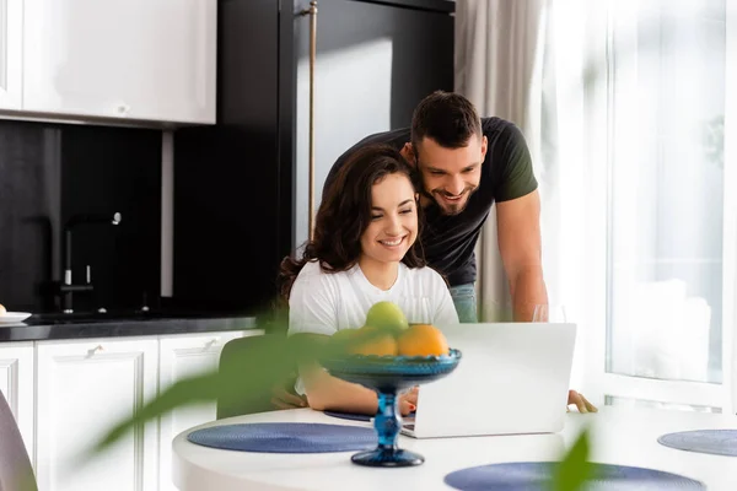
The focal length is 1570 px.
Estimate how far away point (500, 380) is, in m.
3.081
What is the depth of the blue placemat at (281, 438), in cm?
315.6
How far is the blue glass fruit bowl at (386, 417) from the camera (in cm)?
277.2
